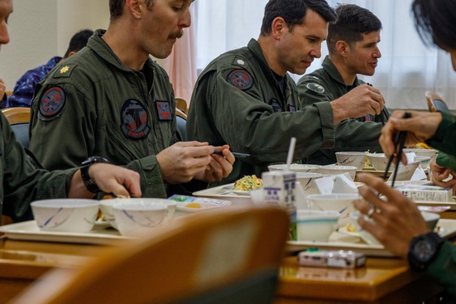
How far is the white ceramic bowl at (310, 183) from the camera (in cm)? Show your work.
Opposite edges: (296, 175), (322, 175)
True size ≈ 6.2 cm
Size in pixels = 322 − 296 = 26 px
Focal length ≈ 820 px
Distance from the camera = focal length × true size / size in pixels = 820 × 6.2 / 26 = 195.5 cm
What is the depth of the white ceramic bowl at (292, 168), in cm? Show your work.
Opposite edges: (267, 166), (318, 169)
True size ≈ 14.0 cm
Size in pixels = √((318 − 267)² + (169 − 166)²) = 51 px
Distance from the camera = focal length × true size / size in pixels = 820 × 14.0 / 51 = 225.1 cm
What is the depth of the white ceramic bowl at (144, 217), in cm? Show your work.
Opposite edges: (112, 212), (175, 212)
True size ≈ 10.4 cm
Size in pixels = 175 − 112 = 63 px
Distance from the camera = focal length × true size / size in pixels = 820 × 10.4 / 63 = 135.4 cm
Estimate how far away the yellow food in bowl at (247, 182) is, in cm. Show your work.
Opposite edges: (233, 184), (262, 181)
True size ≈ 7.4 cm
Size in pixels = √((262 − 233)² + (184 − 181)²) = 29 px
Distance from the camera = focal length × true size / size in pixels = 820 × 7.4 / 29 = 209.2 cm
